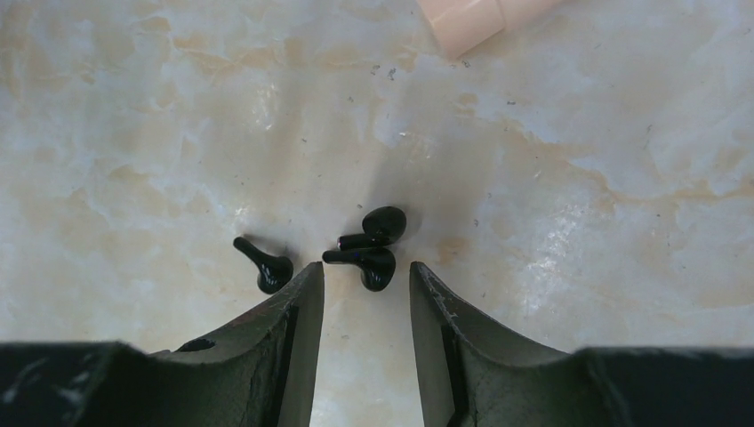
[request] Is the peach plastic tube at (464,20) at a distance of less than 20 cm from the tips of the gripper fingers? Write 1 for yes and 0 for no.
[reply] 1
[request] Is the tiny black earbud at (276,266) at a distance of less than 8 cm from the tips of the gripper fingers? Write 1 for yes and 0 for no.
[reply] 1
